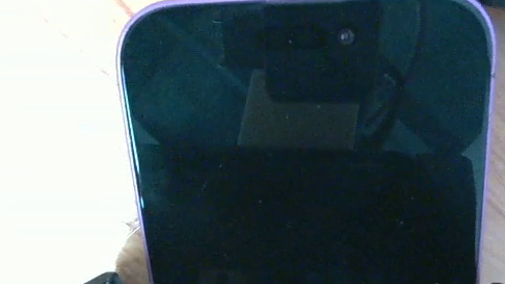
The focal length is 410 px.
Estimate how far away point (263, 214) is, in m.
0.087
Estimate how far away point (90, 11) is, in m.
0.082
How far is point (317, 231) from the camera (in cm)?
8.7
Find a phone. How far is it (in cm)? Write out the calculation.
Pixel: (307, 128)
Opposite edges: (138, 199), (483, 196)
Apparent span = √((483 - 138)² + (199 - 196)²) = 345 px
Actual span ≈ 7.3 cm
Depth = focal length · actual span / apparent span = 410 · 7.3 / 345 = 8.7 cm
